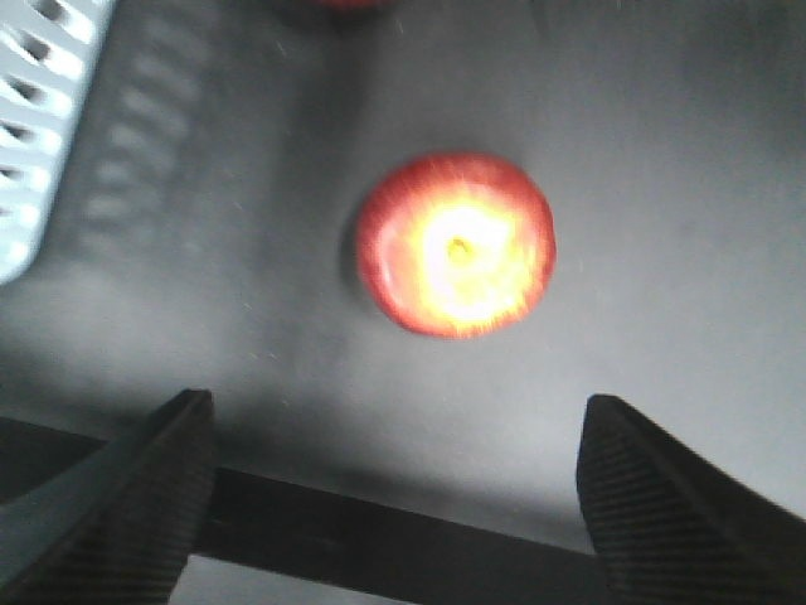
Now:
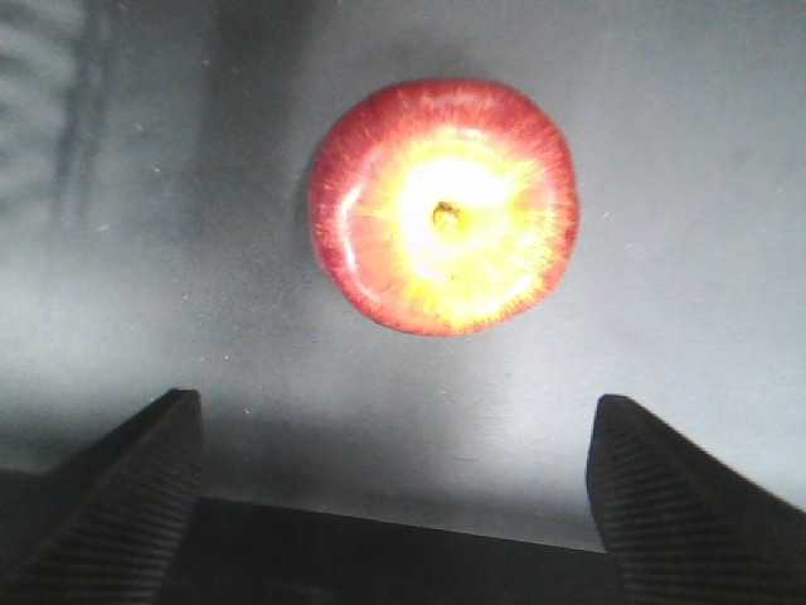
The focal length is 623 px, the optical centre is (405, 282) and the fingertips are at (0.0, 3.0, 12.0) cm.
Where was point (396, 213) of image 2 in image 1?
[422, 242]
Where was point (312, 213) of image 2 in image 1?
[361, 239]
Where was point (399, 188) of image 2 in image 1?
[426, 224]
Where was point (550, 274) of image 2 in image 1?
[531, 295]
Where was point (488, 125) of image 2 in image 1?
[492, 185]
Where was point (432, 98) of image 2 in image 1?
[454, 164]
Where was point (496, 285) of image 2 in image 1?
[491, 300]
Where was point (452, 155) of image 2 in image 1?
[466, 204]
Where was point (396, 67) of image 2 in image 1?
[426, 143]
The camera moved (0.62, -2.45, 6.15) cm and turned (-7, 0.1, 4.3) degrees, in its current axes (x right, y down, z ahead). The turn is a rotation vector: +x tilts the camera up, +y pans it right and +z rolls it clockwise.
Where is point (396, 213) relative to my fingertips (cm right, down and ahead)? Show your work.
Match in image 1: (422, 242)
Lens distortion: small
With the camera's turn undone = (422, 242) rotated by (7, -0.1, -4.3) degrees = (415, 164)
Shift in y = 164 − 213 = -49 px
Pixels from centre = 164 − 282 = -118 px
Depth = (focal length × move down − pixels from centre × move ahead) / shift = (623 × (-2.45) − (-118) × 6.15) / (-49) = (-1526.35 − (-725.7)) / (-49) = -800.65 / (-49) = 16.3 cm
Right of the camera = (x − centre x) × depth / focal length = (396 − 405) × 16.3 / 623 = -0.2 cm
Down from the camera = (y − centre y) × depth / focal length = (213 − 282) × 16.3 / 623 = -1.8 cm
Offset = (right, down, depth) − fingertips = (-0.2, -1.8, 16.3) − (0.0, 3.0, 12.0) = (-0.2, -4.8, 4.3) cm
Between the fingers? no
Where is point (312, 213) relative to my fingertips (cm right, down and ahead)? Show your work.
Match in image 1: (361, 239)
Lens distortion: small
With the camera's turn undone = (361, 239) rotated by (7, -0.1, -4.3) degrees = (353, 165)
Shift in y = 165 − 213 = -48 px
Pixels from centre = 165 − 282 = -117 px
Depth = (focal length × move down − pixels from centre × move ahead) / shift = (623 × (-2.45) − (-117) × 6.15) / (-48) = (-1526.35 − (-719.55)) / (-48) = -806.8 / (-48) = 16.8 cm
Right of the camera = (x − centre x) × depth / focal length = (312 − 405) × 16.8 / 623 = -2.5 cm
Down from the camera = (y − centre y) × depth / focal length = (213 − 282) × 16.8 / 623 = -1.9 cm
Offset = (right, down, depth) − fingertips = (-2.5, -1.9, 16.8) − (0.0, 3.0, 12.0) = (-2.5, -4.9, 4.8) cm
Between the fingers? no
